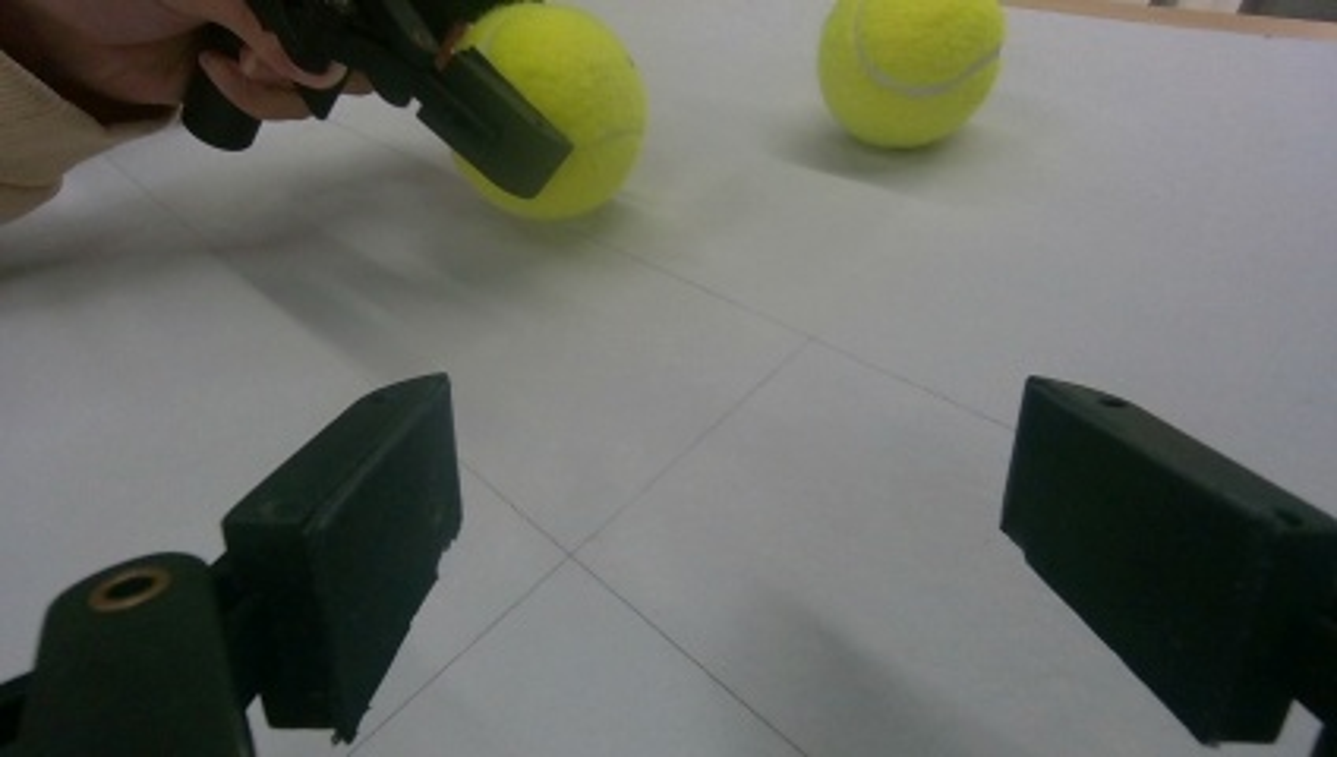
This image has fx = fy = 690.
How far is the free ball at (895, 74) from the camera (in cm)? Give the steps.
Physical size ≈ 6.2 cm
Endpoints: (818, 74), (998, 74)
Size in pixels = 998 - 818 = 180 px
Distance = focal length × physical size / size in pixels = 690 × 6.2 / 180 = 23.8 cm
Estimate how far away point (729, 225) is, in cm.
24.6
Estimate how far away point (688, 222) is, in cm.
25.0
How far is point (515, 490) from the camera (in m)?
0.17
